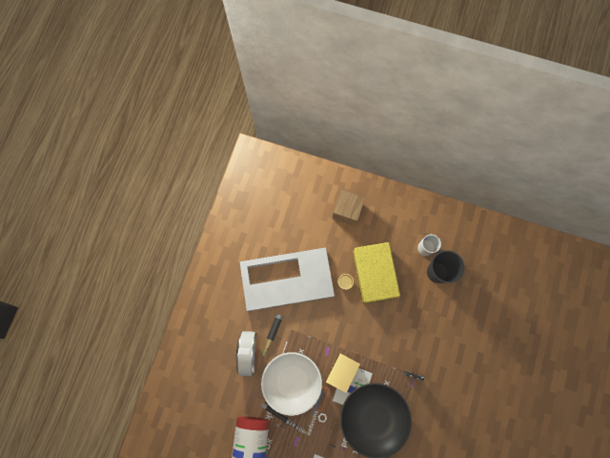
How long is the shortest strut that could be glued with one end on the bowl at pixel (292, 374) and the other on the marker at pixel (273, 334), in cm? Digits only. 3.0
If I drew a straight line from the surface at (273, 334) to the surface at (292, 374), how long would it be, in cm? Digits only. 8.9
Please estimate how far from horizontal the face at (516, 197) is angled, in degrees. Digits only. 90
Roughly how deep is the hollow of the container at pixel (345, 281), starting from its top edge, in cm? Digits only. 1.5
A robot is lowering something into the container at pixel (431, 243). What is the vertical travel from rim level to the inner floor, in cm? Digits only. 4.7
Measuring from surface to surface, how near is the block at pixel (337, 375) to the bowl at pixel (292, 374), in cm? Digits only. 1.0
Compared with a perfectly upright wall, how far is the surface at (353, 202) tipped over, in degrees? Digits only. 90
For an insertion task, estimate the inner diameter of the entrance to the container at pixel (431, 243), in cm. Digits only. 3.5
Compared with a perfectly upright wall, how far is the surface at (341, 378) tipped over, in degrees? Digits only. 90
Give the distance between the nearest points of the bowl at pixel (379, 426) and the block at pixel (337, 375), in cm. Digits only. 0.7
